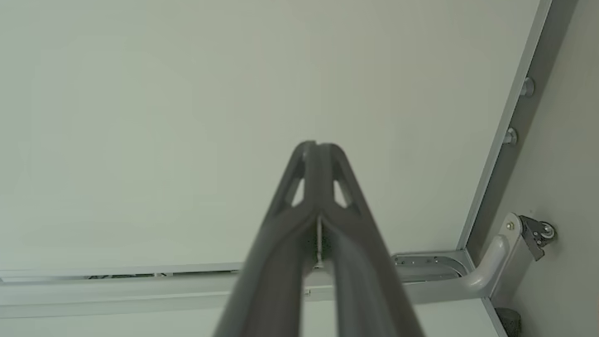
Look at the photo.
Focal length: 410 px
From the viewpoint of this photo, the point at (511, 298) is 88.2 centimeters away.
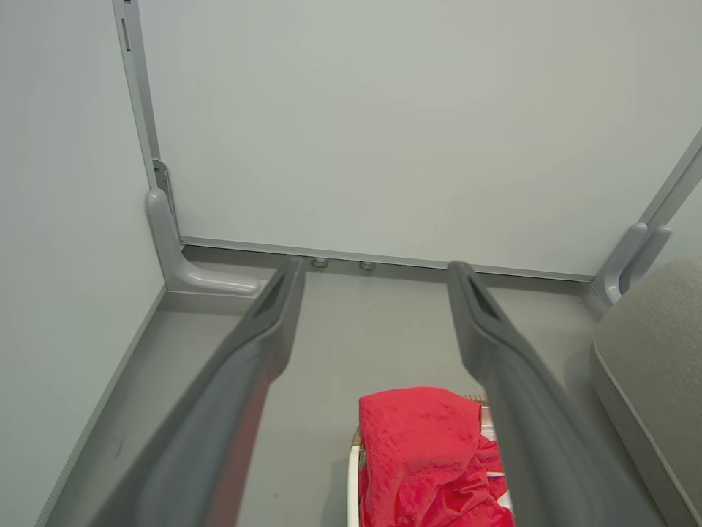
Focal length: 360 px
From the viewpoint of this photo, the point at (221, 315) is 68.6 centimeters away.
